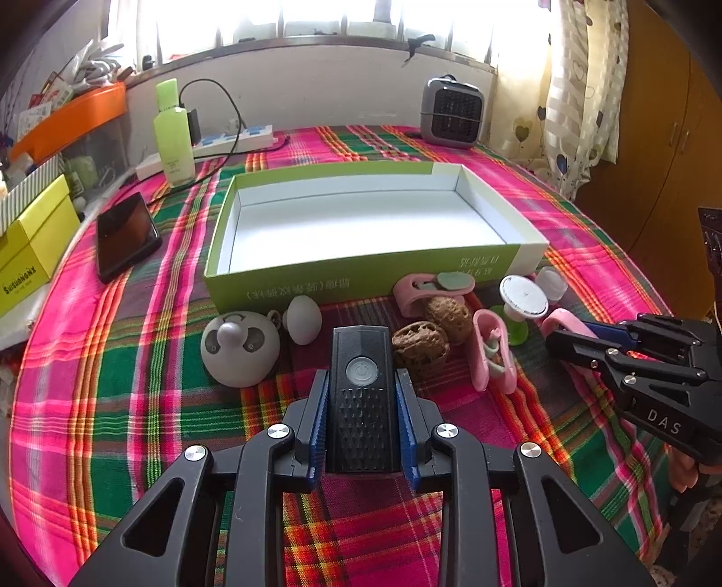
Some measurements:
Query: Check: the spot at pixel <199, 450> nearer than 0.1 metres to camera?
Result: yes
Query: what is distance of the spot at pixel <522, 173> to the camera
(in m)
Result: 0.401 metres
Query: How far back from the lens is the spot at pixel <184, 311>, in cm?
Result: 16.0 centimetres
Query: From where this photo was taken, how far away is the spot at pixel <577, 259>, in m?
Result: 0.231 metres
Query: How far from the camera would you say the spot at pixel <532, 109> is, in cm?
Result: 50.8 centimetres
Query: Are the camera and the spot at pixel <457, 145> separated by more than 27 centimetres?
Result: yes
